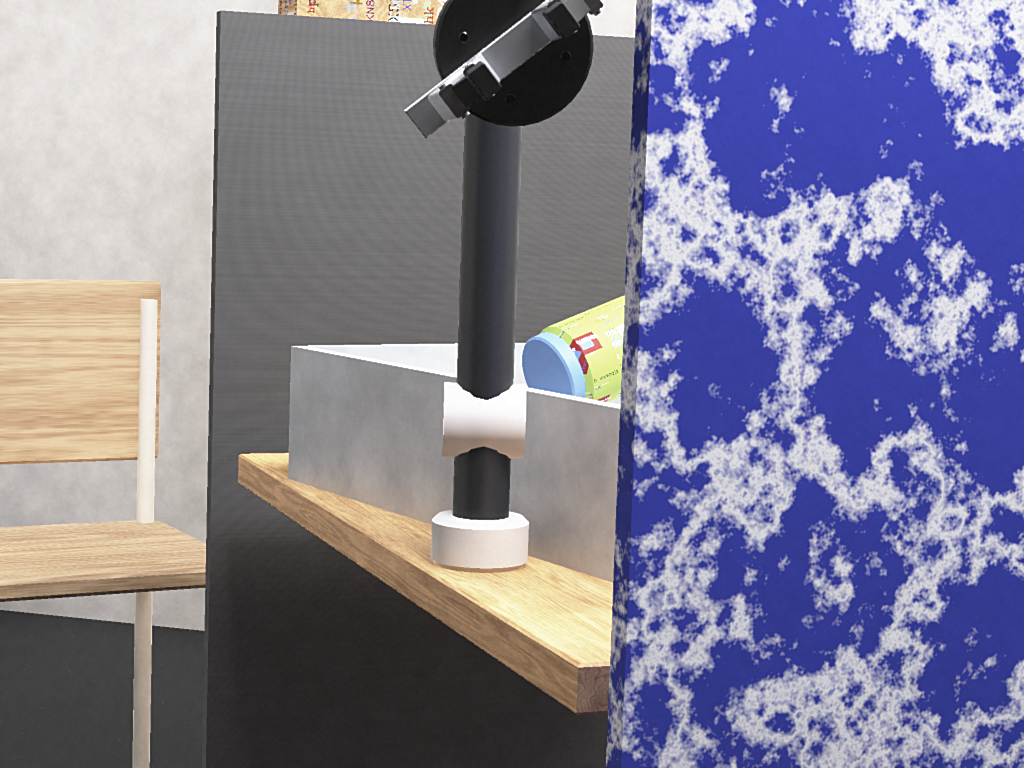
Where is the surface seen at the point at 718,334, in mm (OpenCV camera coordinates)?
(107, -26, 1017)

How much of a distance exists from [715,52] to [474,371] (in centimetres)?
41.3

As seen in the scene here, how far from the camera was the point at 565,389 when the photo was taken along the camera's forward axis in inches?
66.53

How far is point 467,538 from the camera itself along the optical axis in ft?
4.442

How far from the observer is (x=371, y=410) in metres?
1.628

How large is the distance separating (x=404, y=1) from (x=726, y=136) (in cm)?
198.1

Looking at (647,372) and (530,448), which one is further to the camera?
(530,448)

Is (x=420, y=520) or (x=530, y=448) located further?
(x=420, y=520)

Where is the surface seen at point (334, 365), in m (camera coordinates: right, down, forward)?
(-0.152, -0.016, 1.683)

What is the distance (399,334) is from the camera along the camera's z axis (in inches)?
80.55

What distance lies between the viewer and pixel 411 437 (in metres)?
1.572

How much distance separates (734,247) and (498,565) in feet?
1.359

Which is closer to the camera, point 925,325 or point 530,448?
point 925,325

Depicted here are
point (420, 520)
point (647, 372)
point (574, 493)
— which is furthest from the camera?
point (420, 520)

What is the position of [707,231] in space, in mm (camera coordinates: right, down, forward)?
(101, -78, 1008)

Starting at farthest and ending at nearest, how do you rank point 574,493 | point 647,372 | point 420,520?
point 420,520 → point 574,493 → point 647,372

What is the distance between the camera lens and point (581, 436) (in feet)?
4.488

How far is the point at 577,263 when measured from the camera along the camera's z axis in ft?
6.914

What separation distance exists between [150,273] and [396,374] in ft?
9.572

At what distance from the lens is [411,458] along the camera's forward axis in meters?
1.573

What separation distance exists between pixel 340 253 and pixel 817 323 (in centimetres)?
104.0

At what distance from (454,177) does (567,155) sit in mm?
129

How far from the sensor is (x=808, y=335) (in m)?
1.035
